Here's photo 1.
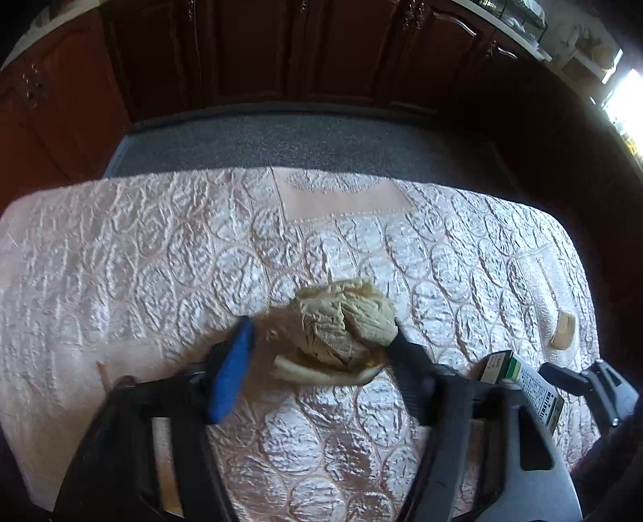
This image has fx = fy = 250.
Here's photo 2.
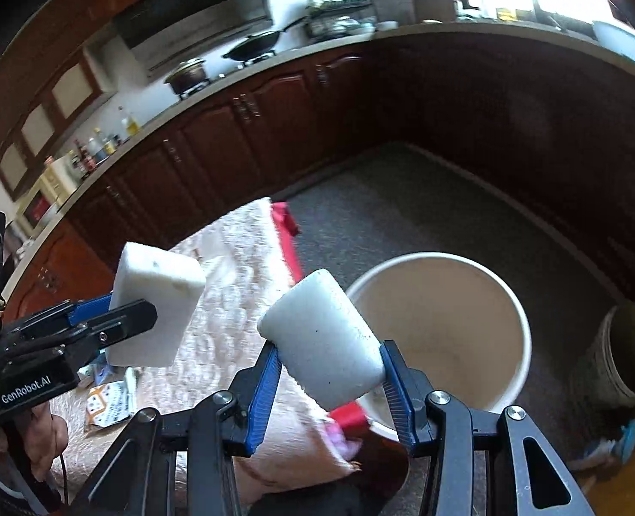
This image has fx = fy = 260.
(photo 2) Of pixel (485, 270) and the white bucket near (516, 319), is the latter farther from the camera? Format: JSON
{"estimate": false}
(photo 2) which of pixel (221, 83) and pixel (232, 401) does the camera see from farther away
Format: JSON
{"estimate": "pixel (221, 83)"}
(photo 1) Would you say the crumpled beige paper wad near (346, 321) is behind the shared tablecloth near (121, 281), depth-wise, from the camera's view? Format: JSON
{"estimate": false}
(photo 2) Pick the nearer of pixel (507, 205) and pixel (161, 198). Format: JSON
{"estimate": "pixel (507, 205)"}
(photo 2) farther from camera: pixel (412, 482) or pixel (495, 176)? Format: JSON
{"estimate": "pixel (495, 176)"}
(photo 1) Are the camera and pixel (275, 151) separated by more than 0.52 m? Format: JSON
{"estimate": true}
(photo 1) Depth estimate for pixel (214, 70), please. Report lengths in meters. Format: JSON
{"estimate_m": 0.717}
